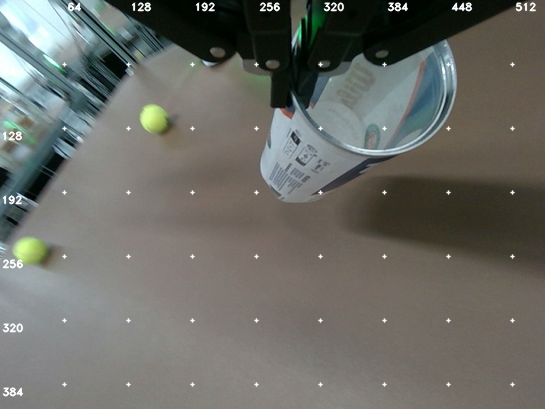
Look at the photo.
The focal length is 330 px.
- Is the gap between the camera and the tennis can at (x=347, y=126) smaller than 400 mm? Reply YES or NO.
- YES.
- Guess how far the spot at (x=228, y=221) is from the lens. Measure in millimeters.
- 505 mm.
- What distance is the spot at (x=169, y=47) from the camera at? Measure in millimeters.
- 1236 mm.
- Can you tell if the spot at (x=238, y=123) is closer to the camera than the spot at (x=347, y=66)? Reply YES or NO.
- NO.
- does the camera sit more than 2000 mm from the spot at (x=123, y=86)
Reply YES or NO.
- NO.
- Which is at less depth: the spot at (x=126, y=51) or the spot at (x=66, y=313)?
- The spot at (x=66, y=313).
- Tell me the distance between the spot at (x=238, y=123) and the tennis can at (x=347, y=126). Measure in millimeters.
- 428 mm.
